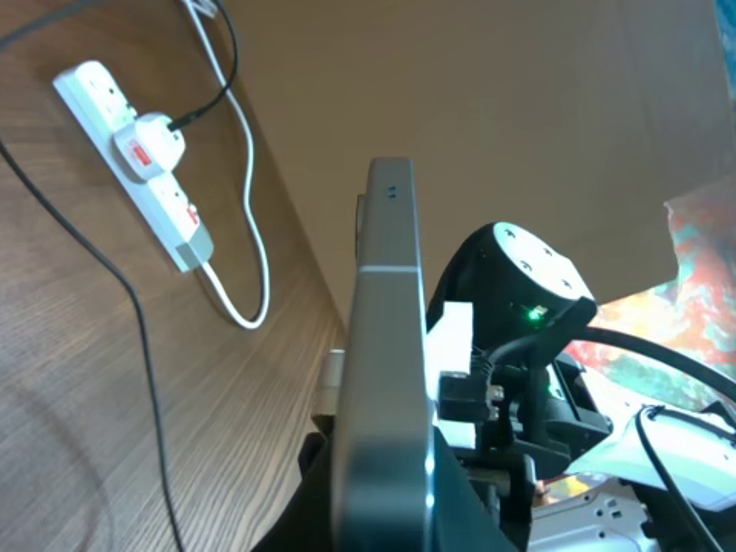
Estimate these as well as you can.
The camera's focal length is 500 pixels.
**Question:** For this image, determine the depth of the surface at x=660, y=167. (Unit: centimetres) A rough figure will do.
**Answer:** 87

**Question:** I want to know how far the surface at x=17, y=402 is from the camera. (Unit: centimetres) A rough figure will do.
**Answer:** 30

**Question:** Report the depth value at the surface at x=220, y=279. (Unit: centimetres) A rough figure will do.
**Answer:** 58

**Question:** Work out how far the surface at x=14, y=37 is from the camera's viewpoint. (Unit: centimetres) A rough figure will do.
**Answer:** 40

**Question:** Quick check: how far is the surface at x=660, y=167 from the surface at x=14, y=37? (Unit: centimetres) A rough figure will do.
**Answer:** 93

